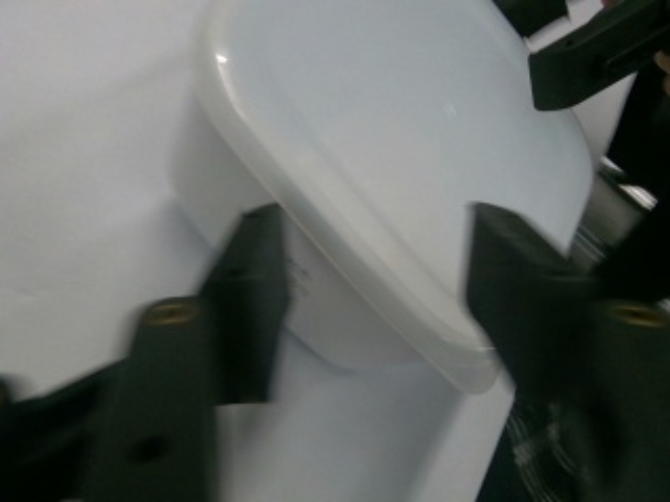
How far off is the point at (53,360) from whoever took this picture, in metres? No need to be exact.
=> 0.12m
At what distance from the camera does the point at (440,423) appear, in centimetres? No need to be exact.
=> 16cm
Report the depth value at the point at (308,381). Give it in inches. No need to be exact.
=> 6in
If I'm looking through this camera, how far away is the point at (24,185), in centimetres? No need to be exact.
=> 14cm
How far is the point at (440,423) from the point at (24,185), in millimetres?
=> 156mm
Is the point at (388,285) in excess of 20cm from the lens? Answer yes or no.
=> No
